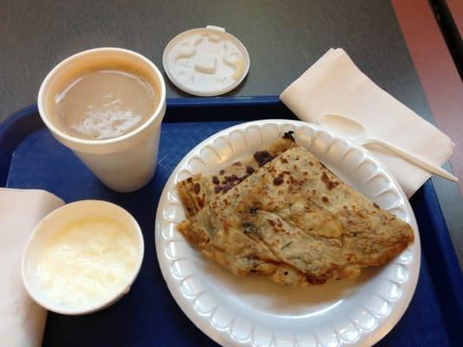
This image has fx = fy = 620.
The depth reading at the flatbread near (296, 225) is 18.7 inches.
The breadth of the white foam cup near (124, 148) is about 3.4 inches.
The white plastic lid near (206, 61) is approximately 3.4 inches in width.
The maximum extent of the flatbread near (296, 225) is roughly 7.0 inches.
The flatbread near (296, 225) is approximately 4.2 inches in width.
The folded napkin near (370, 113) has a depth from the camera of 22.4 inches.
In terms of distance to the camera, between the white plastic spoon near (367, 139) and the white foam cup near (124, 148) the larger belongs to the white plastic spoon.
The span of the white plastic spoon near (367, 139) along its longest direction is 5.3 inches.
